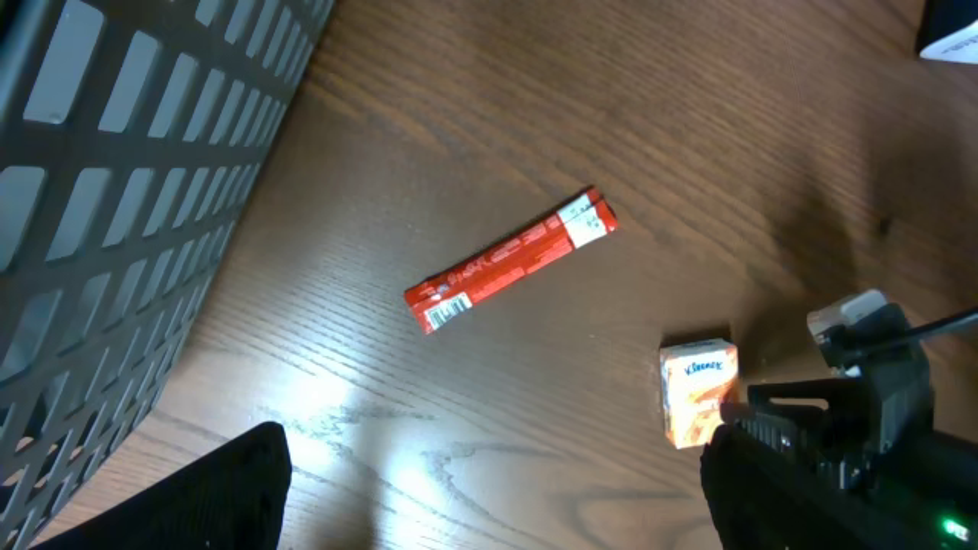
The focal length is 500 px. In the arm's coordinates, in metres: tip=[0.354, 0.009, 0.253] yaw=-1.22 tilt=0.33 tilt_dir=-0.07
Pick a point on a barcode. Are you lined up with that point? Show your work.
Barcode: at (456, 304)
Where the gripper would land: (439, 264)
Offset right in the picture ≈ 0.012 m
Offset up in the picture ≈ -0.028 m
Picture right, in the arm's axes = (cos(yaw), sin(yaw)) = (cos(-1.22), sin(-1.22)) = (0.344, -0.939)
Picture up, in the arm's axes = (-sin(yaw), cos(yaw)) = (0.939, 0.344)
Move = offset right × picture right + offset up × picture up = 0.012 × (0.344, -0.939) + (-0.028) × (0.939, 0.344) = (-0.022, -0.021) m
Target = tip + move = (0.354, 0.009) + (-0.022, -0.021) = (0.332, -0.012) m
Length of the move = √((-0.022)² + (-0.021)²) = 0.030 m
Lined up (within 0.02 m)? 0.030 ≥ 0.02, so no
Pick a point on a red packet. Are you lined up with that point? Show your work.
Red packet: at (582, 220)
Where the gripper would land: (439, 264)
Offset right in the picture ≈ 0.102 m
Offset up in the picture ≈ 0.032 m
Picture right, in the arm's axes = (cos(yaw), sin(yaw)) = (cos(-1.22), sin(-1.22)) = (0.344, -0.939)
Picture up, in the arm's axes = (-sin(yaw), cos(yaw)) = (0.939, 0.344)
Move = offset right × picture right + offset up × picture up = 0.102 × (0.344, -0.939) + 0.032 × (0.939, 0.344) = (0.065, -0.085) m
Target = tip + move = (0.354, 0.009) + (0.065, -0.085) = (0.419, -0.076) m
Length of the move = √(0.065² + (-0.085)²) = 0.107 m
Lined up (within 0.02 m)? 0.107 ≥ 0.02, so no
